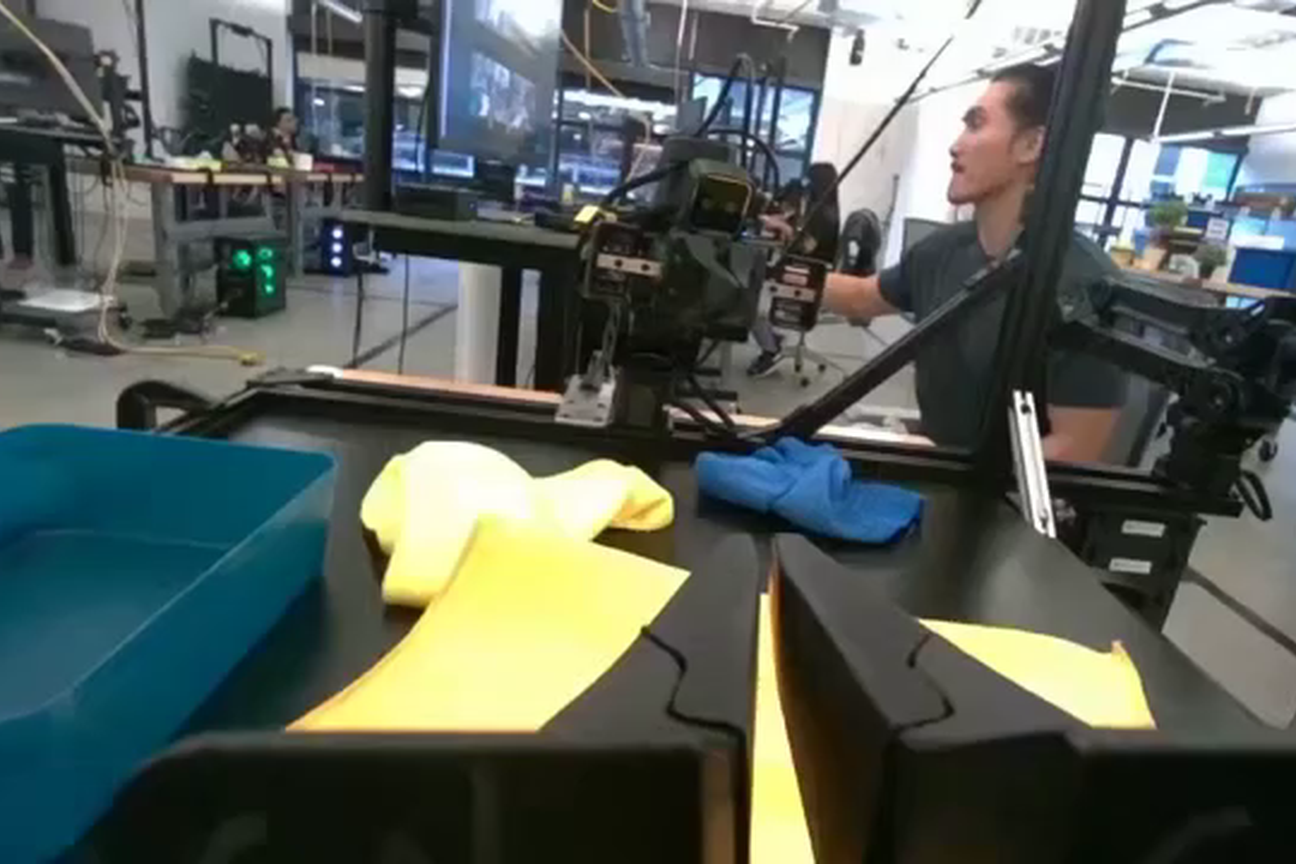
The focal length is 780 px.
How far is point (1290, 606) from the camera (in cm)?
253.4
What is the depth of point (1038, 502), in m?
0.701
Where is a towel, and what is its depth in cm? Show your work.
Pixel: (793, 481)
Opposite edges: (724, 454), (911, 524)
Apparent span = √((911 − 724)² + (524 − 454)²) = 200 px
True span ≈ 16.6 cm
Depth = focal length × true span ÷ apparent span = 780 × 16.6 ÷ 200 = 64.7 cm
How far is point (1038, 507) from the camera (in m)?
0.698
